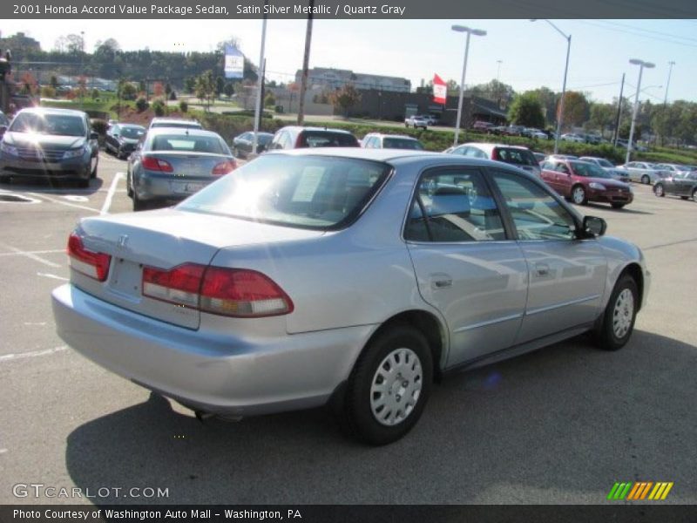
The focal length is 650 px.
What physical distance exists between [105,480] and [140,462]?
0.21 m

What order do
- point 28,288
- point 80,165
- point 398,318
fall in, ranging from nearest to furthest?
point 398,318 < point 28,288 < point 80,165

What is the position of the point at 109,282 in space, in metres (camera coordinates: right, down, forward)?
(-1.27, 0.11, 3.46)

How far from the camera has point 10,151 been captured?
1352cm

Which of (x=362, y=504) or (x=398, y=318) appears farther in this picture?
(x=398, y=318)

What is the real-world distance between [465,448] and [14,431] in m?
2.48

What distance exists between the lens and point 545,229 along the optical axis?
194 inches

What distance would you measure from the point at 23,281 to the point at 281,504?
4.69m

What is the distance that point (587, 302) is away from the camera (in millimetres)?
5176

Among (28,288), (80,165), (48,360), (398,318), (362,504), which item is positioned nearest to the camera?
(362,504)

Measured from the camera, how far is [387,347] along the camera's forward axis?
3.50 m

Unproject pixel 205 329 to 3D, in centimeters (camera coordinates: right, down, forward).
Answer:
(-67, 32, 305)

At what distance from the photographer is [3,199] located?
12.1 metres

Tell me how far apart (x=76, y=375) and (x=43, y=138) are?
11.1 meters

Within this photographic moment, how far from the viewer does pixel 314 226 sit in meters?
3.54

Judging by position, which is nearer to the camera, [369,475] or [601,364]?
[369,475]

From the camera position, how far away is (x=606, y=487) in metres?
3.36

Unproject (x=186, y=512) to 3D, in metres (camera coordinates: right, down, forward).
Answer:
(-0.72, 1.13, 2.92)

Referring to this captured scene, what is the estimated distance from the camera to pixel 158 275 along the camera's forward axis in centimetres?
319

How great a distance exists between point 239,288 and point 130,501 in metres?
1.09

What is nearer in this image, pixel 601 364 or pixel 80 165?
pixel 601 364

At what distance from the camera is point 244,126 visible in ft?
174

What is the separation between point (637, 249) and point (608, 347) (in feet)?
3.26
